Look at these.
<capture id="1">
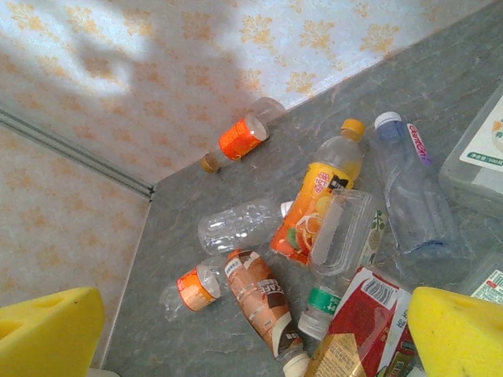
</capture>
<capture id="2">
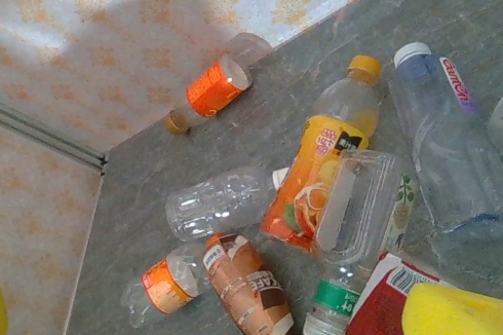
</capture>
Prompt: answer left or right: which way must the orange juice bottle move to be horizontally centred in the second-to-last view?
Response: left

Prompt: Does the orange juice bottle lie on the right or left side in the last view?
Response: right

